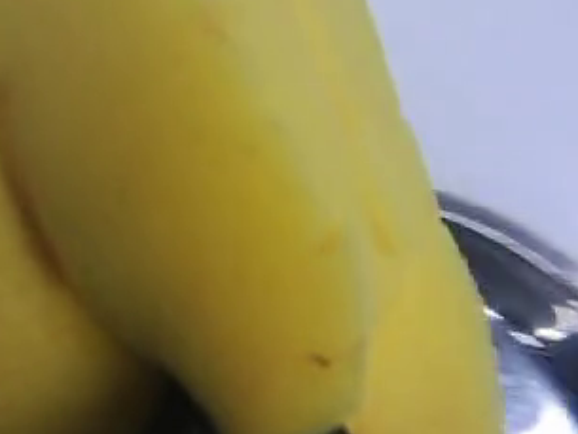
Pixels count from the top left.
Q1. What's the range from the camera to pixel (99, 412)? I need it in centimetres.
A1. 11.1

Q2. For the log: distance between pixel (271, 419) and pixel (40, 203)? I need it in centimetres.
A2. 3.7

Q3. Along the viewing direction, how far away is pixel (271, 419)? I need it in centimetres.
A3. 9.9

Q4. What distance separates pixel (542, 389) from the camera? I need it in centimetres.
A4. 32.3

Q5. Of pixel (228, 279) and pixel (493, 107), which has the smaller depth?
A5. pixel (228, 279)

